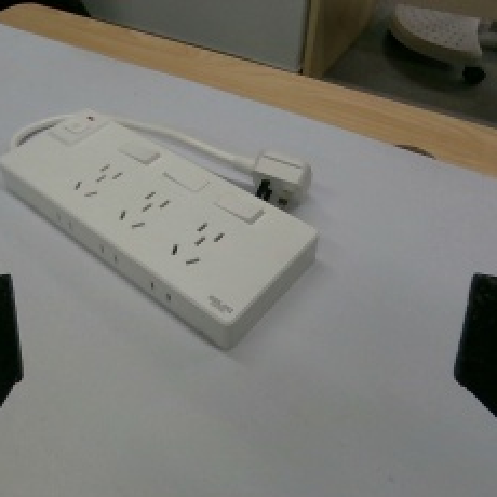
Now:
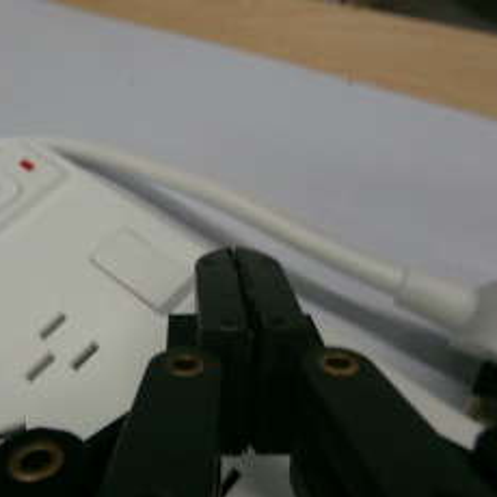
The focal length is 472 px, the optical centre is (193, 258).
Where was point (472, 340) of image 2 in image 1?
[253, 172]
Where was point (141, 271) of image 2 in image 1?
[138, 152]
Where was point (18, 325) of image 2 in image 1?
[91, 167]
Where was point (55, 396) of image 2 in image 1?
[107, 185]
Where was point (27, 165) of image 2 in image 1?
[90, 118]
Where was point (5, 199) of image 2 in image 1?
[82, 129]
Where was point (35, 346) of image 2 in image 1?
[99, 173]
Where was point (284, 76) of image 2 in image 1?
[211, 94]
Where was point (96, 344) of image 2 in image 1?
[121, 172]
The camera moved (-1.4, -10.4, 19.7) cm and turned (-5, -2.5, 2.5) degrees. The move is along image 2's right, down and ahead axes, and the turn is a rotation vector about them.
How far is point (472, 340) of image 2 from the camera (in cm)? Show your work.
In image 1: (253, 172)
Lens distortion: small
Without the rotation = (253, 172) rotated by (5, 2.5, -2.5) degrees = (271, 125)
Shift in y = 125 - 340 = -215 px
Pixels from centre = 125 - 258 = -133 px
Depth = (focal length · move down - pixels from centre · move ahead) / shift = (472 · (-10.4) - (-133) · 19.7) / (-215) = (-4908.8 - (-2620.1)) / (-215) = -2288.7 / (-215) = 10.6 cm
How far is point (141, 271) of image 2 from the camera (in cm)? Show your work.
In image 1: (138, 152)
Lens distortion: small
Without the rotation = (138, 152) rotated by (5, 2.5, -2.5) degrees = (152, 110)
Shift in y = 110 - 271 = -161 px
Pixels from centre = 110 - 258 = -148 px
Depth = (focal length · move down - pixels from centre · move ahead) / shift = (472 · (-10.4) - (-148) · 19.7) / (-161) = (-4908.8 - (-2915.6)) / (-161) = -1993.2 / (-161) = 12.4 cm
